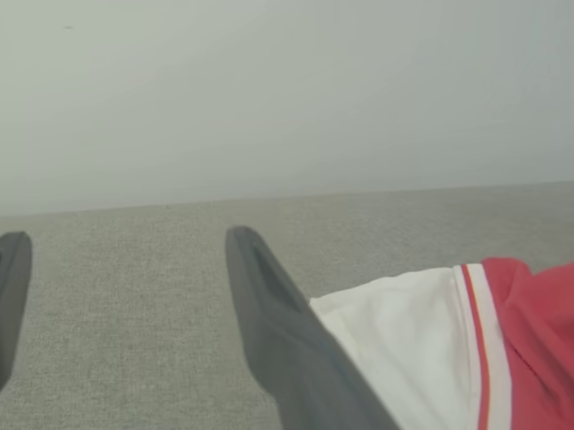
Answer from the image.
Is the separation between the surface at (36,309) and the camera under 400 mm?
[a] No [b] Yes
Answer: [b]
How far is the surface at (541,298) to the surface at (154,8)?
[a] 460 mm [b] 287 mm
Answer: [a]
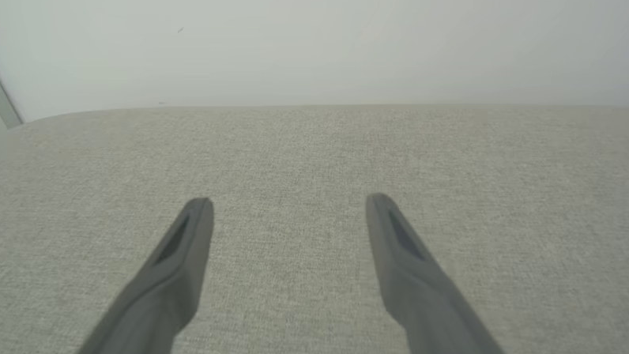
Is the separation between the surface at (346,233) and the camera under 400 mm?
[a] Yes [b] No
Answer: [a]
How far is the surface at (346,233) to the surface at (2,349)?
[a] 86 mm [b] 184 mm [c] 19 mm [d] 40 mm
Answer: [b]
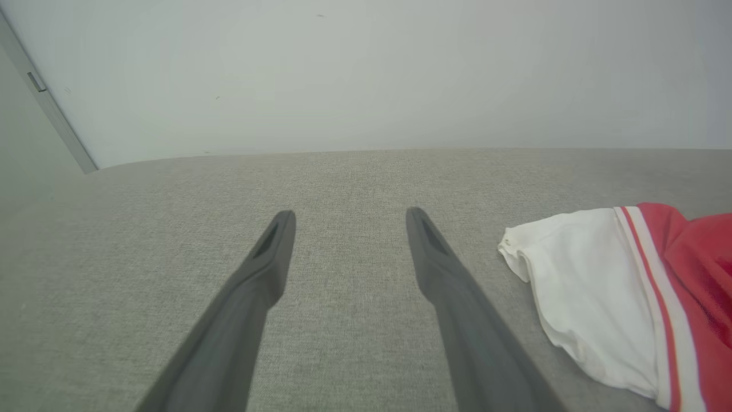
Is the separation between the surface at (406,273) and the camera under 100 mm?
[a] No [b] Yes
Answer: [a]
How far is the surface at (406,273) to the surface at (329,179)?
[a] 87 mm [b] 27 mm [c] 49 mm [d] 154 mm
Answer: [d]
